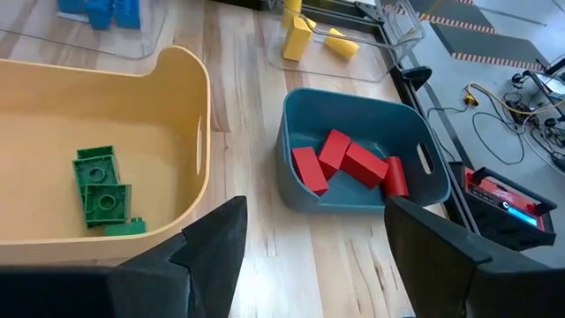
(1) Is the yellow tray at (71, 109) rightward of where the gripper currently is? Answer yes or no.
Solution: no
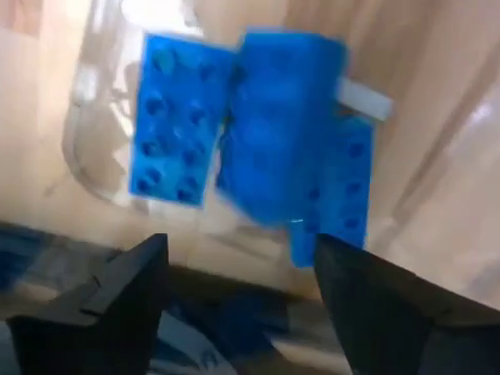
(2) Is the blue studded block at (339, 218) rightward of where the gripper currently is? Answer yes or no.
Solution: yes
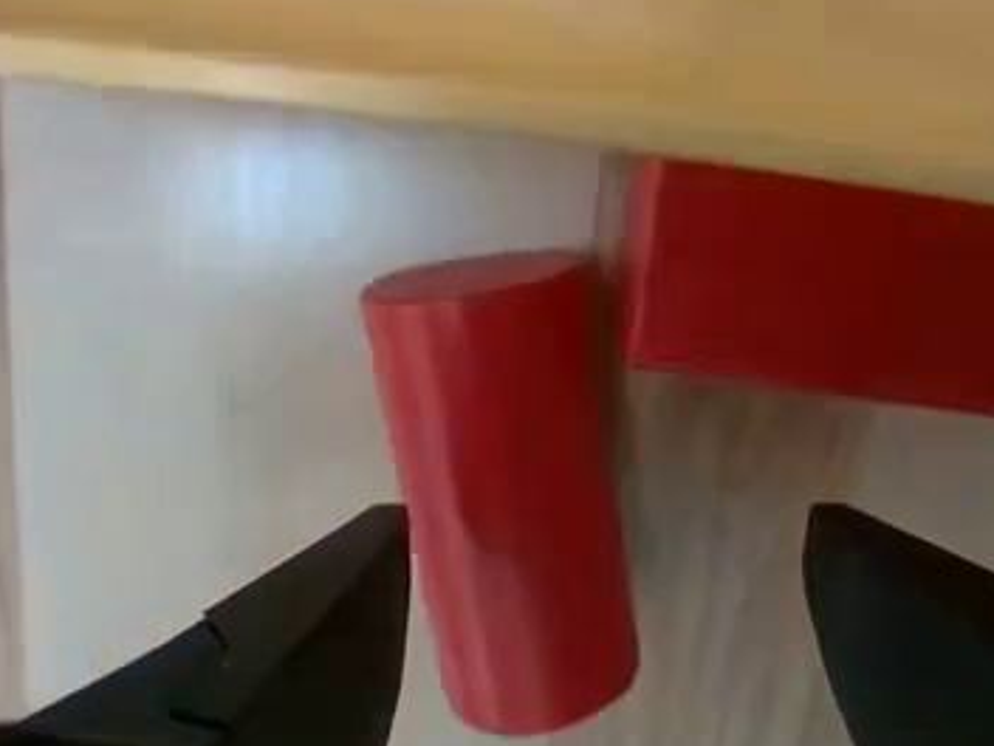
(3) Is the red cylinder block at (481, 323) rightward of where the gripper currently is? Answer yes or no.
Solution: no
